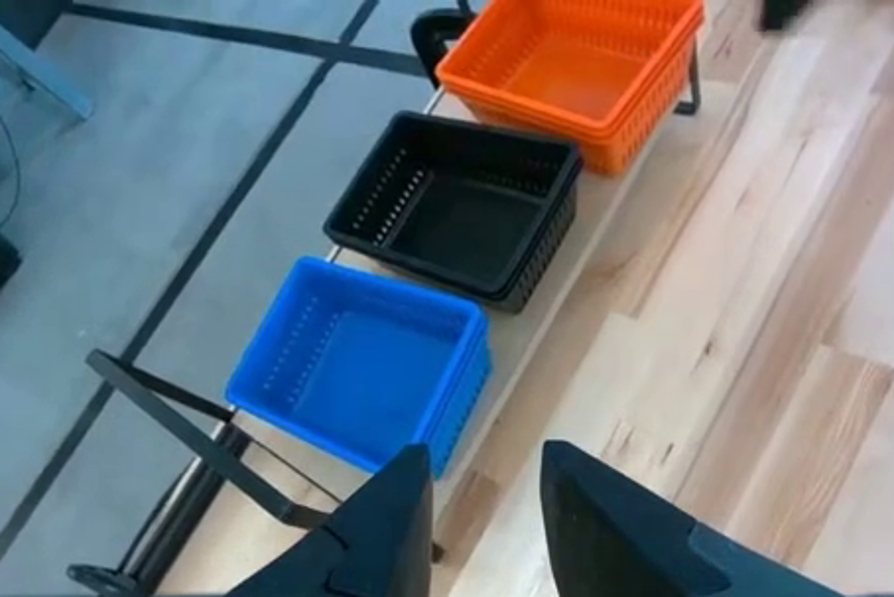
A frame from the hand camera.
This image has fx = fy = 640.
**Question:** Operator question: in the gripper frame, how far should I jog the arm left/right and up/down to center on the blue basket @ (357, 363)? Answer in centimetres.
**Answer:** 6.2 left and 10.9 down

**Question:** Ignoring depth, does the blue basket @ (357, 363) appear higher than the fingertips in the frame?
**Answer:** yes

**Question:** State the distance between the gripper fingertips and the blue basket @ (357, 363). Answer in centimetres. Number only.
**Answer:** 37.1

